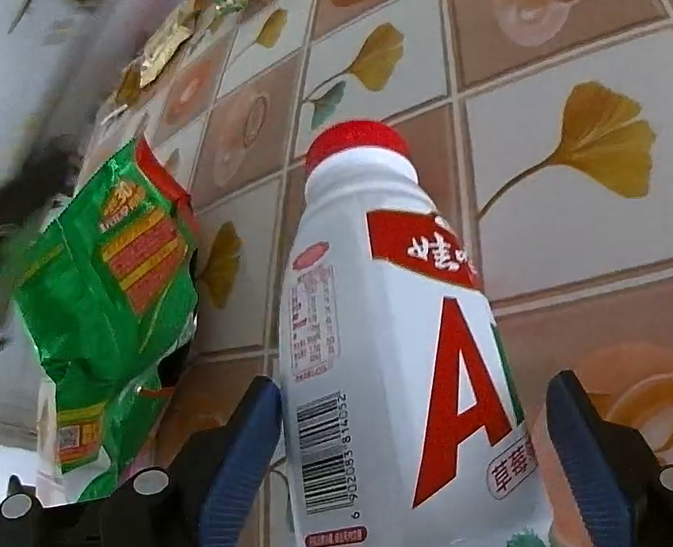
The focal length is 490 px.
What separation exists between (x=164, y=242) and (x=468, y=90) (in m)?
0.20

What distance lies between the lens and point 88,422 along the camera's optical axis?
258 mm

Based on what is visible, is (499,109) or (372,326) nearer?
(372,326)

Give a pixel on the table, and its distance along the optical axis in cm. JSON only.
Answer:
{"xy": [602, 5], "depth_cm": 15.8}

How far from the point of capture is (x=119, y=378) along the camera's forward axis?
0.915ft

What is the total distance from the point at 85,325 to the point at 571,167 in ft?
1.00

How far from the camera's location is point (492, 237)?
0.16 meters

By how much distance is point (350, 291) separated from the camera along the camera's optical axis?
0.12 metres

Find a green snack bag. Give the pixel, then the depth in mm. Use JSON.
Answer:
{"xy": [110, 297], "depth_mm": 303}

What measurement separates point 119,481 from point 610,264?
0.759ft

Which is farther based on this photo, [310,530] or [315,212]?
[315,212]

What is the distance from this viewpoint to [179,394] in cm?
25.7

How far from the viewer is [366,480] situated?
0.09 meters

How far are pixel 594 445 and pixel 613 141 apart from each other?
0.356ft

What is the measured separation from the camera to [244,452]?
0.09 m

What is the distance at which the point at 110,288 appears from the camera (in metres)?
0.30

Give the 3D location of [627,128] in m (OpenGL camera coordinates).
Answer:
(0.096, 0.049, -0.137)

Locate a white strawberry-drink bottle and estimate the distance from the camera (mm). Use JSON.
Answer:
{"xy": [419, 423], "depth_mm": 95}

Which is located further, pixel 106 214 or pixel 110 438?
pixel 106 214

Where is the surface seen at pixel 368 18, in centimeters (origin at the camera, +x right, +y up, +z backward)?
(1.4, 15.0, -25.9)
